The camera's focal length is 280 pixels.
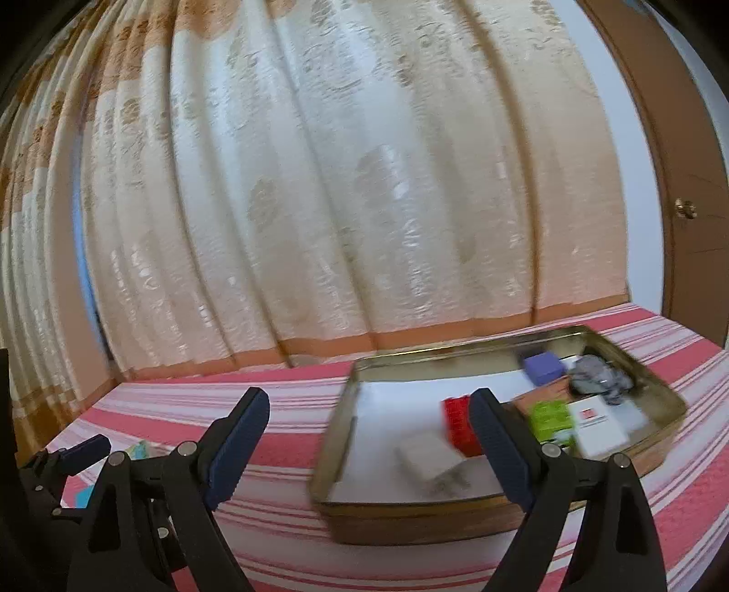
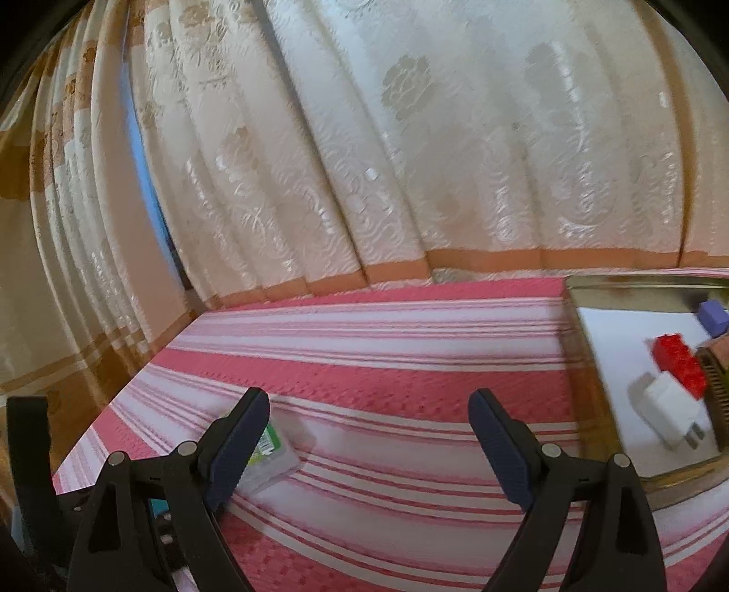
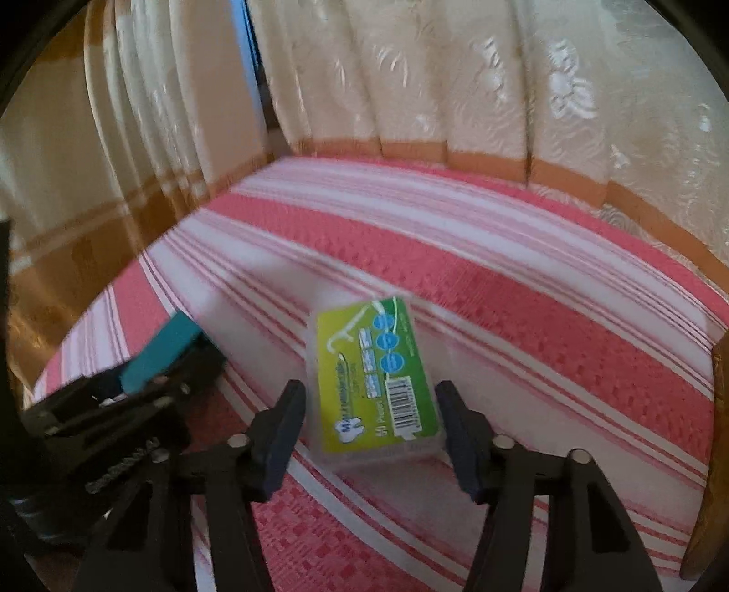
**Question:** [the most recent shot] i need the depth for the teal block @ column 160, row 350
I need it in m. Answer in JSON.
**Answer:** {"value_m": 0.126}

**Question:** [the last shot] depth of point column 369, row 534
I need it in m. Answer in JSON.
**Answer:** {"value_m": 0.090}

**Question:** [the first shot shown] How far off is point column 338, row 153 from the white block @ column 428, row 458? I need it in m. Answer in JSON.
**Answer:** {"value_m": 0.392}

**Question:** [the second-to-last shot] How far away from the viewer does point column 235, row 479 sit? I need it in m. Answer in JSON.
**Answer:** {"value_m": 0.072}

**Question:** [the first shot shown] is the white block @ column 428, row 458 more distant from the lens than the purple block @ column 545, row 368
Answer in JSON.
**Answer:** {"value": false}

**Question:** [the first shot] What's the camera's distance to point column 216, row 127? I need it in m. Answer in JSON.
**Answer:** {"value_m": 0.361}

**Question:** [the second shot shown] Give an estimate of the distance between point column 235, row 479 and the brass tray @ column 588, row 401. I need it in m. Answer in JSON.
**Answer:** {"value_m": 0.183}

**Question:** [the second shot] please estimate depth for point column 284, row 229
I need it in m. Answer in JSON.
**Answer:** {"value_m": 0.391}

